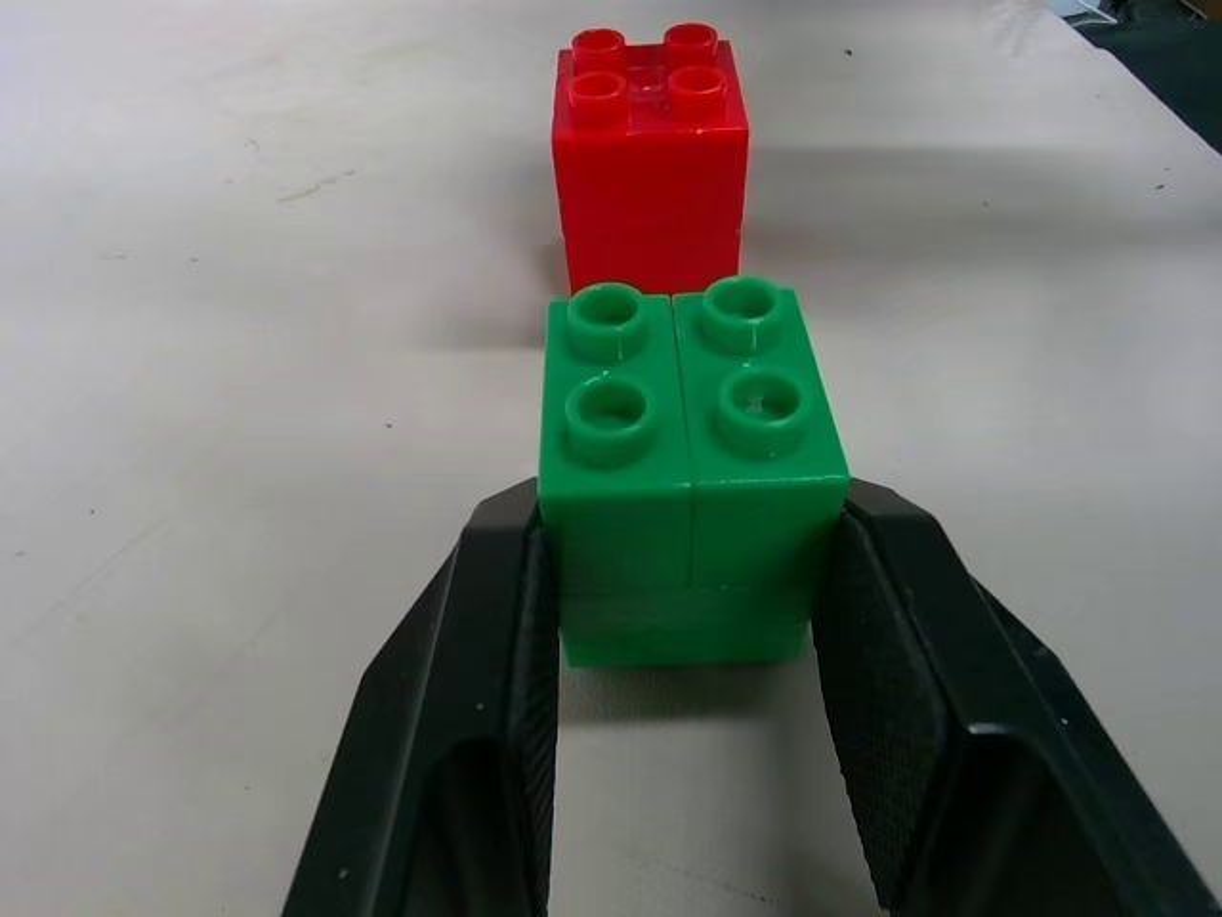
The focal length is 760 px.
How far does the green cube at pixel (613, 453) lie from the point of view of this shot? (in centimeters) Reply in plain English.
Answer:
From the viewpoint of this photo, the green cube at pixel (613, 453) is 7.8 cm away.
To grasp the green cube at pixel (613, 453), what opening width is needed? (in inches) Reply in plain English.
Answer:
To fit around the green cube at pixel (613, 453), the fingers should spread 0.6 in.
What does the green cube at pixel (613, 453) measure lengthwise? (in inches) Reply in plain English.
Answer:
The actual length of the green cube at pixel (613, 453) is close to 1.6 in.
